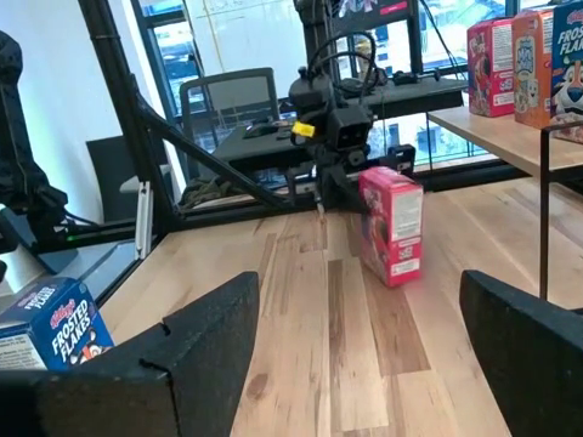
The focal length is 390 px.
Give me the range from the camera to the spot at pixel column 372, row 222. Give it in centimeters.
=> About 46.8 cm.
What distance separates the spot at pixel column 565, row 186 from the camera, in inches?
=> Looks like 24.6 in.
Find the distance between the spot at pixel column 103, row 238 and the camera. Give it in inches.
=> About 32.8 in from the camera.
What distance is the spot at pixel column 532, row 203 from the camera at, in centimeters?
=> I'd say 59.1 cm.
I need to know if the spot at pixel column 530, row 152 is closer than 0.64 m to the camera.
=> Yep.
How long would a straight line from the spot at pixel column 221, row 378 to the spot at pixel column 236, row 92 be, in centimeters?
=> About 181.3 cm, straight-line.
